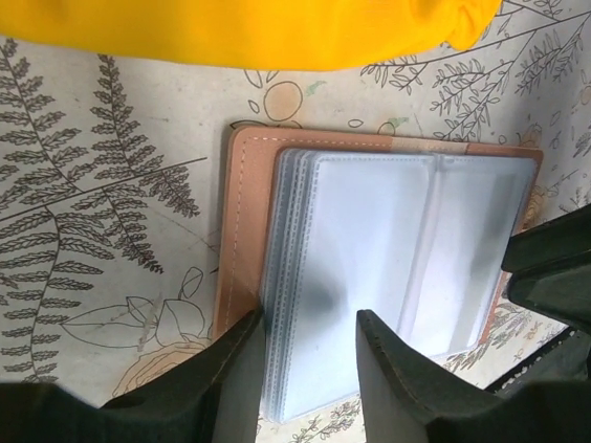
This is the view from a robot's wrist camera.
Check the distance from my fingertips to the yellow cloth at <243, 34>. Answer in centimetres. No need to be exact. Return JSON. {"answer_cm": 9}
fingertips—the card holder at <392, 222> distance? Answer in centimetres. No need to be exact. Return JSON. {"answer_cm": 4}
